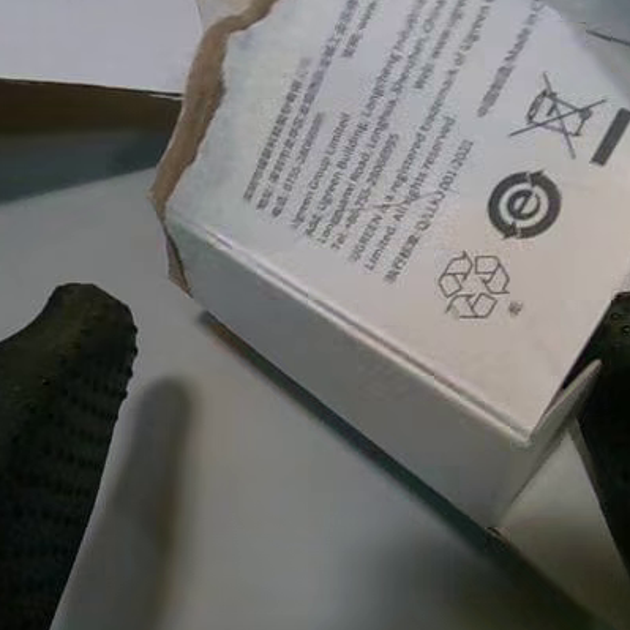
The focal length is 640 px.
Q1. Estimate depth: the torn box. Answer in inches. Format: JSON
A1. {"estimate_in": 3.0}

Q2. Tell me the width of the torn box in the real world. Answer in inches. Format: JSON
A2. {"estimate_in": 2.4}

